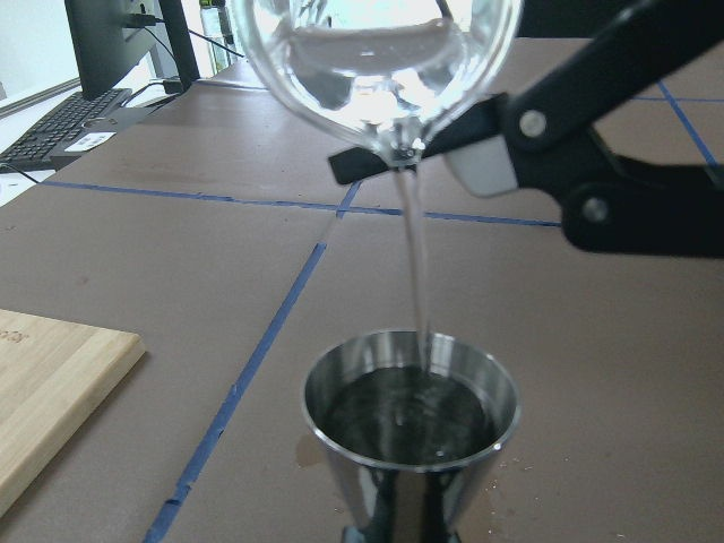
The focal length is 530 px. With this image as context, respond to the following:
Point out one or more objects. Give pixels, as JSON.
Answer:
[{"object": "thin clear stream", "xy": [416, 260]}]

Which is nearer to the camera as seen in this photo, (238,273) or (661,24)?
(661,24)

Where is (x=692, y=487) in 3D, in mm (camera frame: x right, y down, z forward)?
(182, 117, 289)

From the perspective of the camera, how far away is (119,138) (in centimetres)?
77.4

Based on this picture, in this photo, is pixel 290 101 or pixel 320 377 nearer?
pixel 290 101

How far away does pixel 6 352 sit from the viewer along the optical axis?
380mm

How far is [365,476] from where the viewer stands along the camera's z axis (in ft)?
0.55

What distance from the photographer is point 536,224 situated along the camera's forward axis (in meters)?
0.52

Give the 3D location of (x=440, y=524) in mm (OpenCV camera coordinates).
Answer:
(29, 94, 197)

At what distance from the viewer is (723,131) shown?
67.9 centimetres

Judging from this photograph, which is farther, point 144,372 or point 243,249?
point 243,249

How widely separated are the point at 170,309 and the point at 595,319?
34.3 cm

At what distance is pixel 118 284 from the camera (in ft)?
1.56

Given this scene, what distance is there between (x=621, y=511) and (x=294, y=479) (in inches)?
7.09

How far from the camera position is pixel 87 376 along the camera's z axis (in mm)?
358

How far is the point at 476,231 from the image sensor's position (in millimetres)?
516

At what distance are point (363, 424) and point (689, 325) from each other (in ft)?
1.05

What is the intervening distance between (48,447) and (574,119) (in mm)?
344
